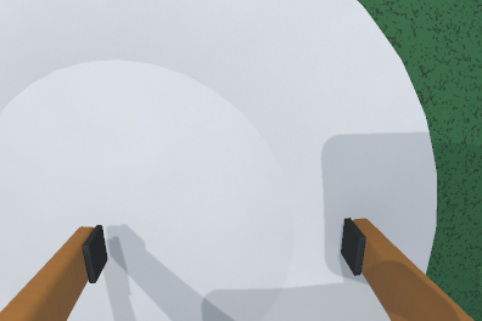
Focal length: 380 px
Question: To line the hand up with the plate at 167,146, how far left or right, and how far up or down? No need to be exact. Reply in plain English.
Answer: The offset is 0.02 m left and 0.03 m up.

Question: what's the forward distance to the plate at 167,146 from the fingertips along the approach axis
No need to be exact. Reply in plain English.
Answer: 0.01 m more.

Question: Relative to the gripper's current aim, how far over and up or down is pixel 88,217? No need to be exact. Reply in plain English.
Answer: 0.05 m left and 0.00 m up should do it.

Question: How much further along its pointing direction must the tool tip go to reach the level of pixel 88,217? No need to be exact. Reply in plain English.
Answer: Something like 0.01 m.

